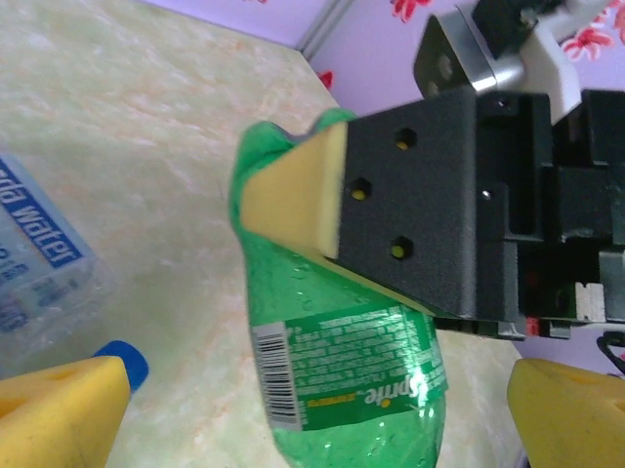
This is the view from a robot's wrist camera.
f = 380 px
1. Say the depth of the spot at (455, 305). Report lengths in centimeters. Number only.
8.6
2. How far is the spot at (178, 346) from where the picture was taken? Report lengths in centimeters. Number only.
26.6
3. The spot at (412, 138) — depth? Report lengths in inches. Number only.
3.8
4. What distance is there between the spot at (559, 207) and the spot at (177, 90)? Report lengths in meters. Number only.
0.431
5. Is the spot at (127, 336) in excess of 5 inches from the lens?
Yep
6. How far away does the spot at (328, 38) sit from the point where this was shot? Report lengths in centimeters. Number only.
76.1
